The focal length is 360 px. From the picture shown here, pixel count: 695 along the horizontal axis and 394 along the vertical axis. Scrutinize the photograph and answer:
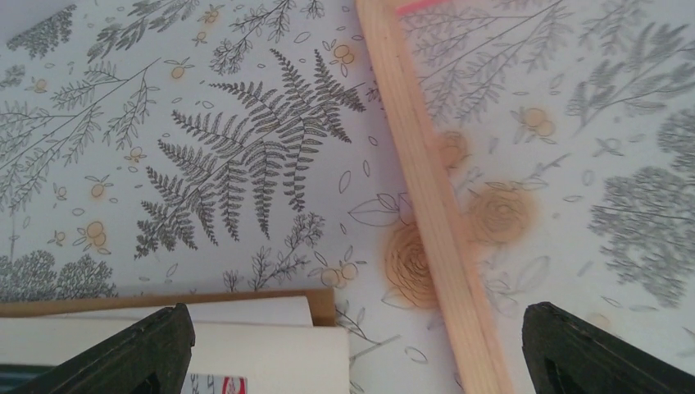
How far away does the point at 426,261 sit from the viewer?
17.2cm

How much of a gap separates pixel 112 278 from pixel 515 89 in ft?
0.81

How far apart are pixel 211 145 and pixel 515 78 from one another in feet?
0.56

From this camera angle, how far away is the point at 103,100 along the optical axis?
0.23 meters

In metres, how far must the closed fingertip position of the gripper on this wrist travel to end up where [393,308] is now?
0.08

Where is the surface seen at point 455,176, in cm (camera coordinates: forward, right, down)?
(17.7, 5.3, -0.9)

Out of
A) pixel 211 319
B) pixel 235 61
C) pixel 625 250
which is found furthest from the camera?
pixel 235 61

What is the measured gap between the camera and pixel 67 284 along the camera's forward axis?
0.21m

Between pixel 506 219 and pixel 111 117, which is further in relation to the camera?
pixel 111 117

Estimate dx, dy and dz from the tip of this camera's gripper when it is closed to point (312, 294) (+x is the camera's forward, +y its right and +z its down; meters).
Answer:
(0.082, -0.020, 0.015)

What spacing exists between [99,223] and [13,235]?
0.06m

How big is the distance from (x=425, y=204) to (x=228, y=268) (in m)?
0.11

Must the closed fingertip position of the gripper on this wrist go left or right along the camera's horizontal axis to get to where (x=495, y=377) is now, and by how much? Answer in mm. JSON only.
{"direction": "right", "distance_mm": 58}

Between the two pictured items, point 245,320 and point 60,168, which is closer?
point 245,320

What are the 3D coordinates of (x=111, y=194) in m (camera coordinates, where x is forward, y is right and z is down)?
(0.215, -0.145, -0.001)

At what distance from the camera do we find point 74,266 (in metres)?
0.21

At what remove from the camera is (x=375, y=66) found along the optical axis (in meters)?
0.17

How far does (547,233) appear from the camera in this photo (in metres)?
0.16

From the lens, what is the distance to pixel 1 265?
8.71 inches

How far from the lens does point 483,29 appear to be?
18.9cm

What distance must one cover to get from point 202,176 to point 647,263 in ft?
0.74

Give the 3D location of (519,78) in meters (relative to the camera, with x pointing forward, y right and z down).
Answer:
(0.180, 0.087, -0.060)

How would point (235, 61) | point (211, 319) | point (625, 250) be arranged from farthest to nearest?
1. point (235, 61)
2. point (211, 319)
3. point (625, 250)

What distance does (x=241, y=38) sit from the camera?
0.22 m

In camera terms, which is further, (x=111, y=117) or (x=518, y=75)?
(x=111, y=117)

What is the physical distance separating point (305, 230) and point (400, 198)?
2.06 inches

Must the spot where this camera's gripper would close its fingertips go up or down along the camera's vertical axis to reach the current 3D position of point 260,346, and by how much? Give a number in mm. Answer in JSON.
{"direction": "down", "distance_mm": 38}
